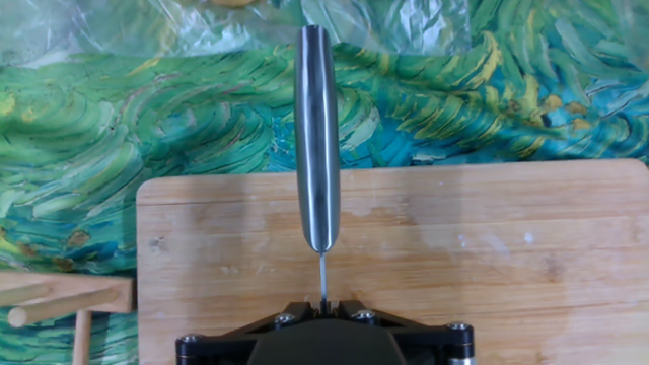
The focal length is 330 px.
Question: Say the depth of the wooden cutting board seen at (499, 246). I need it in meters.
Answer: 0.238

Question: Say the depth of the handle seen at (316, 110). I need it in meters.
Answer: 0.158

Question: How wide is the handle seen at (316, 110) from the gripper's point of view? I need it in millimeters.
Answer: 20

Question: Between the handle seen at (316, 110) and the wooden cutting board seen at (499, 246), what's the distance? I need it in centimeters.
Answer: 15.7

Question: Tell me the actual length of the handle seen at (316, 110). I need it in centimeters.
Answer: 11.1

